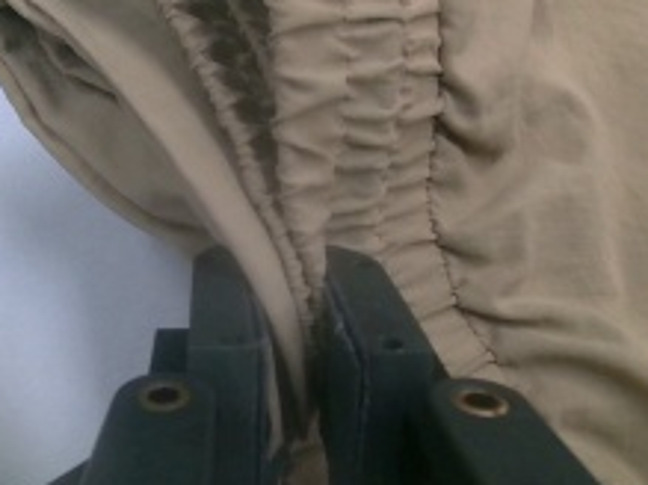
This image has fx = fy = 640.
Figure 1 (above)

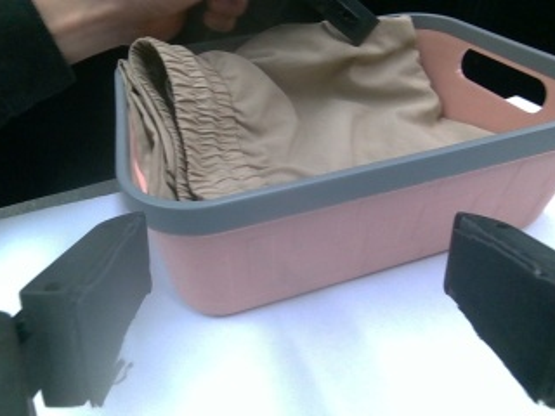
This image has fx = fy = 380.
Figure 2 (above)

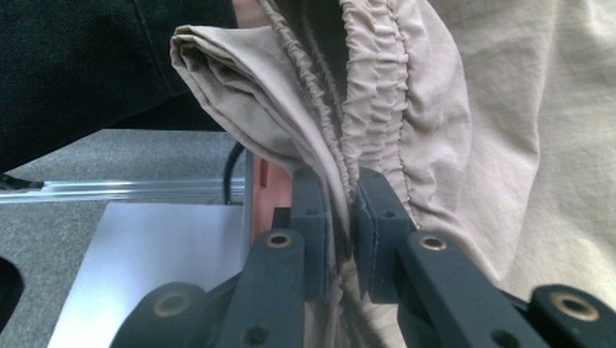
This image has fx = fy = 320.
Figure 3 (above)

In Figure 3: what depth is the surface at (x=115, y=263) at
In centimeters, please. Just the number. 24.9
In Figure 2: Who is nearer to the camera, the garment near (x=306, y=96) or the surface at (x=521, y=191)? surface at (x=521, y=191)
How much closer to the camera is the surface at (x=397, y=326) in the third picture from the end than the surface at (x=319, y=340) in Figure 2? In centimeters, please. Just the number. 11.7
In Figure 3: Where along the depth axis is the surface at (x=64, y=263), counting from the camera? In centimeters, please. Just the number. 91.4
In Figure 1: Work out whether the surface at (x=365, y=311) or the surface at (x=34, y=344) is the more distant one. surface at (x=34, y=344)
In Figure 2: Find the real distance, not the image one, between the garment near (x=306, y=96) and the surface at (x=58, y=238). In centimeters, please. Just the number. 21.3
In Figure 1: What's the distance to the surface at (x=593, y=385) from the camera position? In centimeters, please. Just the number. 13.4
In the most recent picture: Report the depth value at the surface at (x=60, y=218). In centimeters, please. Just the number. 101.9
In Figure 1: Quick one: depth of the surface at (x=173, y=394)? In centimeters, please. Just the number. 6.8
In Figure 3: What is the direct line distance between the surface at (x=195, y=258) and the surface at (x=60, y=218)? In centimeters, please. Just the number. 104.1
